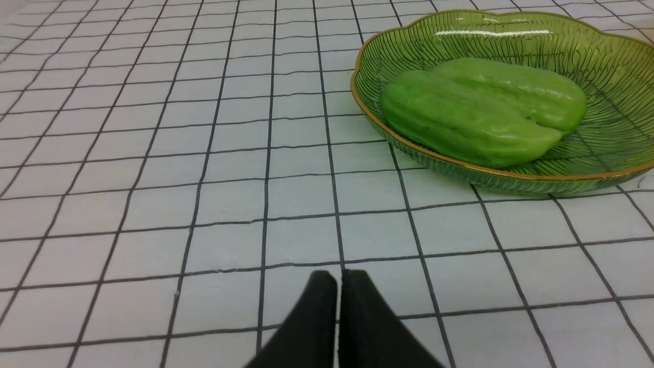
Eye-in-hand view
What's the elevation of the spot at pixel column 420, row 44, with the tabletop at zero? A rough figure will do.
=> Approximately 24 millimeters.
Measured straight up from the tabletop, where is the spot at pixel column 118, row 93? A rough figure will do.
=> Approximately 0 millimeters.
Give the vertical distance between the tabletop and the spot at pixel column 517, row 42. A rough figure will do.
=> Approximately 24 millimeters.
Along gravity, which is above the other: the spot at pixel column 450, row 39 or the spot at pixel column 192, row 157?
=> The spot at pixel column 450, row 39.
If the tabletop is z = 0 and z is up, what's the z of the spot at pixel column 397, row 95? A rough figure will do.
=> Approximately 40 millimeters.
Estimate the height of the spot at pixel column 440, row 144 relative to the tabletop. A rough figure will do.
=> Approximately 18 millimeters.
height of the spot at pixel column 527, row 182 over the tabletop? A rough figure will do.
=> Approximately 29 millimeters.
